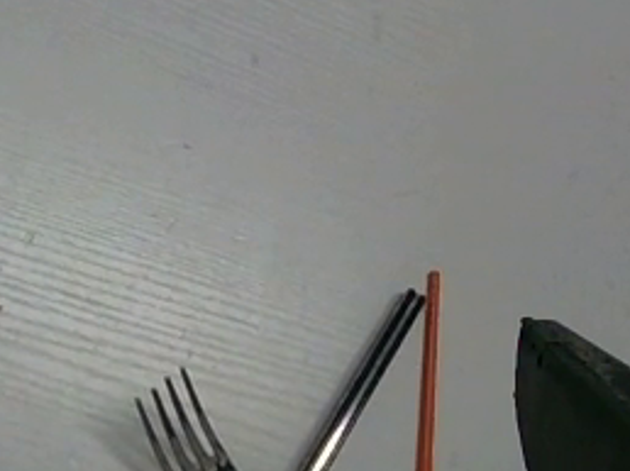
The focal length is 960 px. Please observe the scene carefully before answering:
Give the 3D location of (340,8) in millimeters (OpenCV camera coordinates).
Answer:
(11, -103, 437)

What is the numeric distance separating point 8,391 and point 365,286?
0.497 ft

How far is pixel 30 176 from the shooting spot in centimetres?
36.4

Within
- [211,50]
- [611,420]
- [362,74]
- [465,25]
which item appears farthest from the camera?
[465,25]

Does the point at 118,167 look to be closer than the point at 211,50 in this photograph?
Yes

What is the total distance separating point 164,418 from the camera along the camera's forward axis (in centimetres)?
35.7

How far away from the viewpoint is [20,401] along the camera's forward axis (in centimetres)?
34.4

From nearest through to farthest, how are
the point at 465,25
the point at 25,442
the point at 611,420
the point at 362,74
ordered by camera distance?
the point at 611,420
the point at 25,442
the point at 362,74
the point at 465,25

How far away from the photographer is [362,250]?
412 millimetres

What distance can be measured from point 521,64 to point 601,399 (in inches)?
14.98

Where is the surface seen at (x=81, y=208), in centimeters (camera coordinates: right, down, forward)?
(-9.0, -1.0, 36.9)

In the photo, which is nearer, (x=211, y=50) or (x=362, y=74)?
(x=211, y=50)

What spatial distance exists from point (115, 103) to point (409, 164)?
0.436 ft

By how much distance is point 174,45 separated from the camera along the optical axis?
40.0cm

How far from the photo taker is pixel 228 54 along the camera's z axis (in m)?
0.409

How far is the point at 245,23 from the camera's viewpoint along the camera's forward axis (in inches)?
16.39

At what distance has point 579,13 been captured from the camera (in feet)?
1.617

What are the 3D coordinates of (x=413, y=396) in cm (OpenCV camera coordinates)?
(4.1, 6.8, 40.6)

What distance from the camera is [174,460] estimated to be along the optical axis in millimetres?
361

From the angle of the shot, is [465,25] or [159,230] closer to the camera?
[159,230]

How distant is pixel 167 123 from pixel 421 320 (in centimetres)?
13.7

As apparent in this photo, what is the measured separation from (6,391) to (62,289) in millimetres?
43

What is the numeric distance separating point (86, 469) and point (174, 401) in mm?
40
